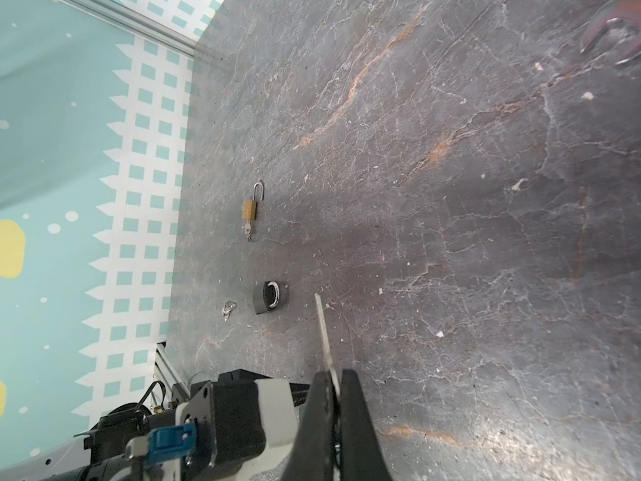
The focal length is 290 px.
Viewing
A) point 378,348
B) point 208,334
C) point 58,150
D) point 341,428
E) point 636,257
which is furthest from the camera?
point 58,150

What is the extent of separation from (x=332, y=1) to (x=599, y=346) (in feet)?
1.123

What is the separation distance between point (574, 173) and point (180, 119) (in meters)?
0.870

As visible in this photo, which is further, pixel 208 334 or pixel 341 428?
pixel 208 334

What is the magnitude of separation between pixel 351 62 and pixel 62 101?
714mm

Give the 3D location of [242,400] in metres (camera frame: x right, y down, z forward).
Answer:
(-0.036, 0.069, 0.142)

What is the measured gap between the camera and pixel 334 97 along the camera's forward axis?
282 mm

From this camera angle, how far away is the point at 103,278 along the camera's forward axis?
710 millimetres

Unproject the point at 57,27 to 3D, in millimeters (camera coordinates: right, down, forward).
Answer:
(-562, -429, 640)

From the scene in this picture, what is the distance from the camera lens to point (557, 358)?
5.36 inches

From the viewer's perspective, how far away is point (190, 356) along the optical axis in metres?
0.570

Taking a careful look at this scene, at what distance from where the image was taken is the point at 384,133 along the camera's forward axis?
229mm

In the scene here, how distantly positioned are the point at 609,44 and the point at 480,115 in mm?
60

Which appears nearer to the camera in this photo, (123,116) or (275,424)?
(275,424)

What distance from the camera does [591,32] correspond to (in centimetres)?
12.9

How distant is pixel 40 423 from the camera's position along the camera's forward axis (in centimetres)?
65.9

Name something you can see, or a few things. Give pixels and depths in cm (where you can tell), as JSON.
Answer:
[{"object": "black padlock", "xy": [270, 296], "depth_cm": 34.3}, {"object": "silver key", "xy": [323, 329]}, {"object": "brass padlock", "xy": [251, 210], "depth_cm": 39.2}]

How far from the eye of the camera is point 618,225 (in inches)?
4.75
